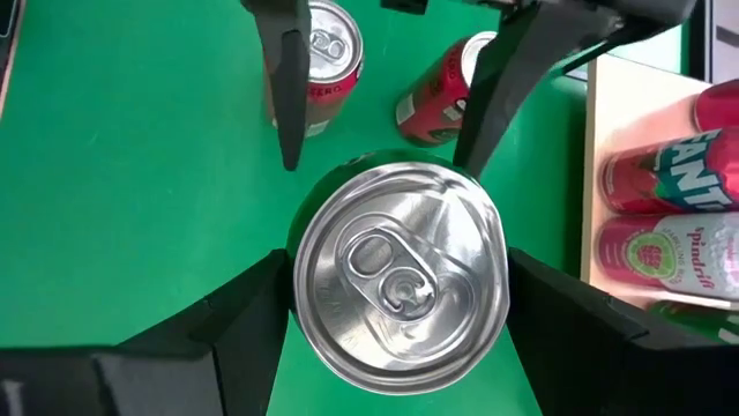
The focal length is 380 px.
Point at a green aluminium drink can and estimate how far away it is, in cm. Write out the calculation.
Pixel: (396, 243)
Edge pixels: (385, 152), (412, 393)
Apparent size = √((412 − 385)² + (393 − 152)²) = 243 px
Actual size ≈ 5.8 cm
Distance from the camera = focal length × actual size / apparent size = 380 × 5.8 / 243 = 9.1 cm
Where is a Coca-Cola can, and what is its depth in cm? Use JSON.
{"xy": [337, 47], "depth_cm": 23.2}
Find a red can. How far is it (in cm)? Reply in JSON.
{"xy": [430, 110], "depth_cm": 30.0}
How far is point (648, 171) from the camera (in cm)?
32.5
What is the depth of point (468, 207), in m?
0.089
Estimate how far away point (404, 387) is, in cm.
9.0
